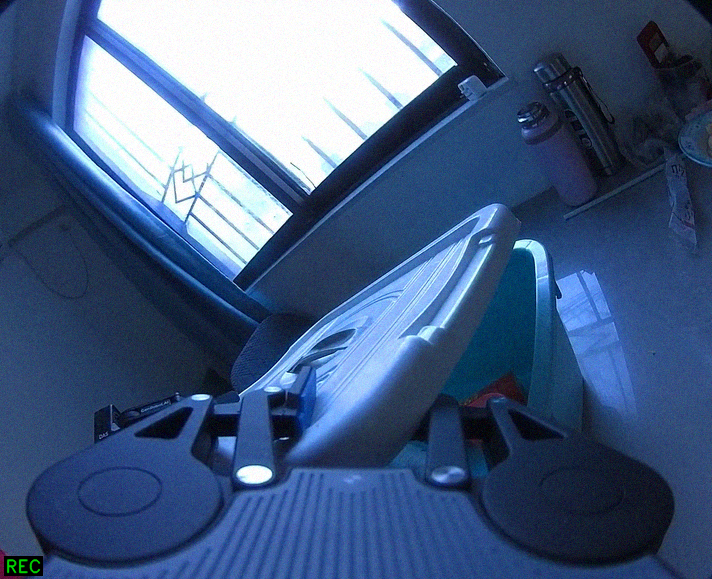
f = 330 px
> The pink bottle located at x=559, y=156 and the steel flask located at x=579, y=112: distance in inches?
3.9
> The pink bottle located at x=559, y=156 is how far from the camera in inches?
16.5
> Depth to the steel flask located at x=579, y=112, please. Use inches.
15.2
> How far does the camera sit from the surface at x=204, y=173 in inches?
44.6
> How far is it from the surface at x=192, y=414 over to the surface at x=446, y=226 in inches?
29.4
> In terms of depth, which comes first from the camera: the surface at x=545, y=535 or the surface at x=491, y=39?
surface at x=545, y=535
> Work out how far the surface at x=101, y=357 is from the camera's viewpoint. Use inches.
54.7
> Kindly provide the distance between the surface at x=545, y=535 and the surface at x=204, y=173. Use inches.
53.3
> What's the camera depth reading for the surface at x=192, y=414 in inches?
2.9
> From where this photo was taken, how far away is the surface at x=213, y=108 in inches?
34.9
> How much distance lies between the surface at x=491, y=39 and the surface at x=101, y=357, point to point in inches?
79.7
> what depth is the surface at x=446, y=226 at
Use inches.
29.3
